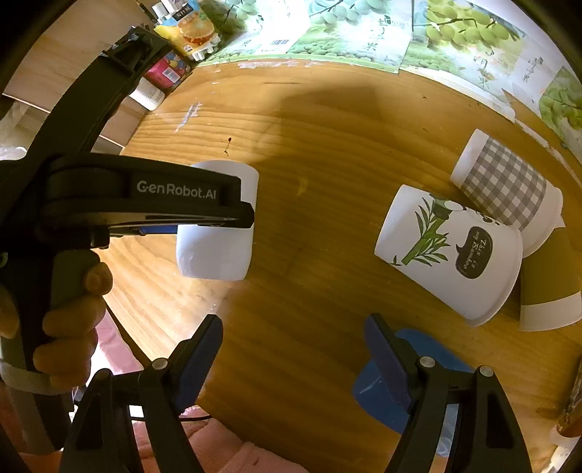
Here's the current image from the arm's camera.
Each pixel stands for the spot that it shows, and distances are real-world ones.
distance the spot at pixel (349, 259) to the spot at pixel (186, 123): 27.7 centimetres.
sensor-to-bamboo-print cup at (451, 251) distance: 9.5 centimetres.
the spot at pixel (186, 123) or the spot at pixel (285, 342) nearer camera: The spot at pixel (285, 342).
